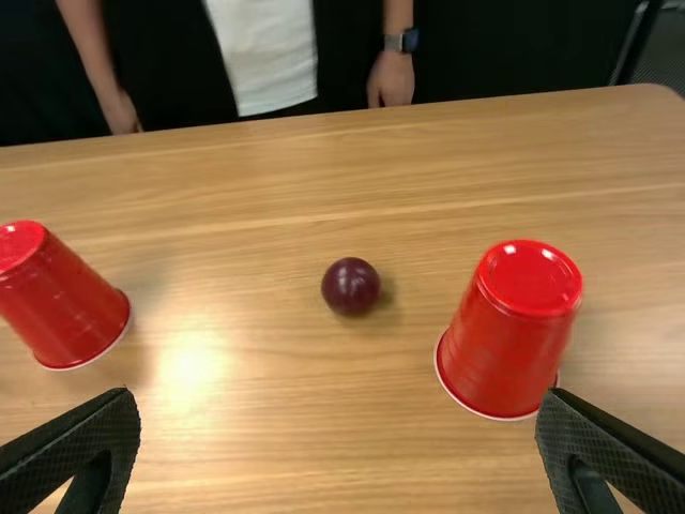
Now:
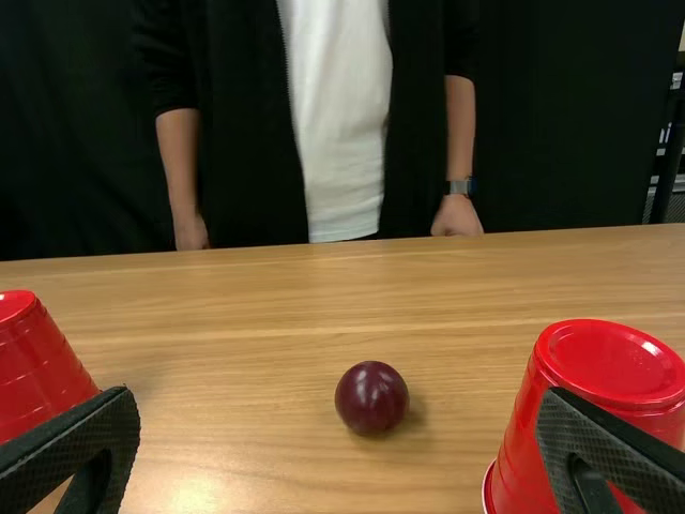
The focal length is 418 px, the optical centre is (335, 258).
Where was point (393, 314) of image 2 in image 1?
[366, 199]
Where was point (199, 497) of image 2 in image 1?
[223, 370]
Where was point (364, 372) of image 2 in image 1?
[344, 269]
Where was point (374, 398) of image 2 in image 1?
[353, 290]
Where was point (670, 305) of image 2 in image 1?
[608, 182]
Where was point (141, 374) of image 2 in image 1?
[148, 271]
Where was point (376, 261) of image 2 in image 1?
[348, 139]
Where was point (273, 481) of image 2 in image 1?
[278, 354]
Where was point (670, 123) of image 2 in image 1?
out of view
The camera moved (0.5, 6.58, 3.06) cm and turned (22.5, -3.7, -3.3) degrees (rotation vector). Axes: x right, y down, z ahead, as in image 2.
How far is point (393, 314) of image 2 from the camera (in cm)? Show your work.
In image 1: (366, 199)
Lens distortion: small
Corrected for the turn = (366, 199) rotated by (-22.5, 3.7, 3.3) degrees = (393, 369)
Parallax in y = 369 − 314 = 55 px
Pixels from centre = 369 − 258 = 111 px
Depth = (focal length × move down − pixels from centre × move ahead) / parallax = (418 × 6.58 − 111 × 3.06) / 55 = (2750.44 − 339.66) / 55 = 2410.78 / 55 = 43.8 cm
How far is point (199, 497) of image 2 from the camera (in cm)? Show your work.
In image 1: (223, 370)
Lens distortion: small
Corrected for the turn = (223, 370) rotated by (-22.5, 3.7, 3.3) degrees = (219, 566)
Parallax in y = 566 − 497 = 69 px
Pixels from centre = 566 − 258 = 308 px
Depth = (focal length × move down − pixels from centre × move ahead) / parallax = (418 × 6.58 − 308 × 3.06) / 69 = (2750.44 − 942.48) / 69 = 1807.96 / 69 = 26.2 cm
